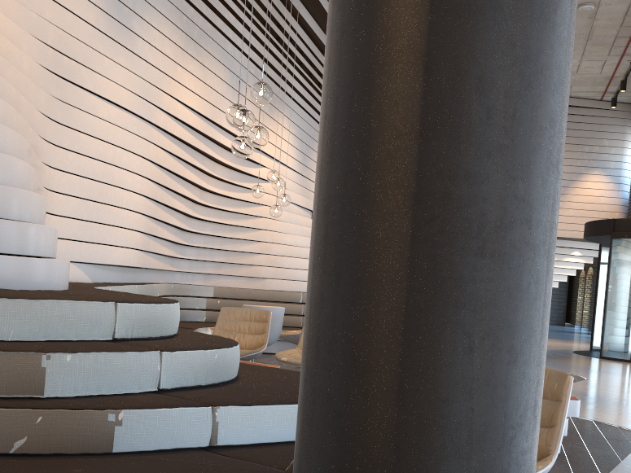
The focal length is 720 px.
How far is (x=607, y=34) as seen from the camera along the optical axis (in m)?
14.1

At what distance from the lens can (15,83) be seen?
193 inches

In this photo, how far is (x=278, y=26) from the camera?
439 inches

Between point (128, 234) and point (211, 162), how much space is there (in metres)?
2.53

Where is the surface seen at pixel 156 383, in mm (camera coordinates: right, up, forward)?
(-655, -606, 2905)

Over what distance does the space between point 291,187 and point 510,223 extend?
428 inches

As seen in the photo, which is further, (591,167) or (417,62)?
(591,167)

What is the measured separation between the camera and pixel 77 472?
2278 mm

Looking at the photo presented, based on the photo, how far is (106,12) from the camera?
641 centimetres

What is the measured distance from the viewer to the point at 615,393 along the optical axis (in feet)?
28.2

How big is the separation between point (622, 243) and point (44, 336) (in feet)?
43.6

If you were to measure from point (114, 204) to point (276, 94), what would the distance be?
4.79 m

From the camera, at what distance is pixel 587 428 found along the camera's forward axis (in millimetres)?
6031

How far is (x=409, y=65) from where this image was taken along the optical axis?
3.23ft

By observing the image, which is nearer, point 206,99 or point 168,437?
point 168,437

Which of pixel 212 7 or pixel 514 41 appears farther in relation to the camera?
pixel 212 7

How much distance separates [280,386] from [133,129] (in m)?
4.24

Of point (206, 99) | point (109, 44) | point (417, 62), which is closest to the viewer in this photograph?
point (417, 62)

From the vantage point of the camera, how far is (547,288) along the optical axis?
1.04 metres

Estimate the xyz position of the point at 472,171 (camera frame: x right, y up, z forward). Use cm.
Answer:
(21, 8, 96)

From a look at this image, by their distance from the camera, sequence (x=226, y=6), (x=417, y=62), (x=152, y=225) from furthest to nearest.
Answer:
(x=226, y=6) → (x=152, y=225) → (x=417, y=62)

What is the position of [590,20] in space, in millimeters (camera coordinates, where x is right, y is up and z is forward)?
(4945, 3846, 13457)

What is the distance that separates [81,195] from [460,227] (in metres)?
5.57
